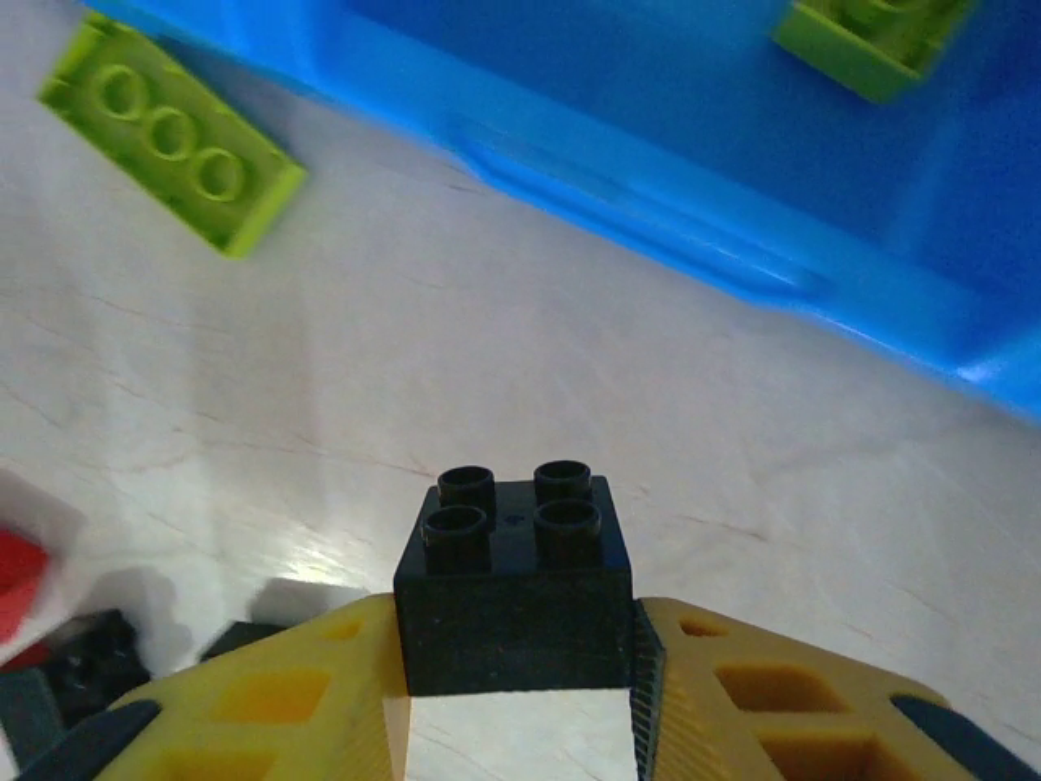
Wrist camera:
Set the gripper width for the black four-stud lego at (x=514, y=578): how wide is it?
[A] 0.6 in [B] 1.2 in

B

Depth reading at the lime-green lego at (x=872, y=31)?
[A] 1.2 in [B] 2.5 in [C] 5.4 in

C

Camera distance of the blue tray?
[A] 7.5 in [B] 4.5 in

B

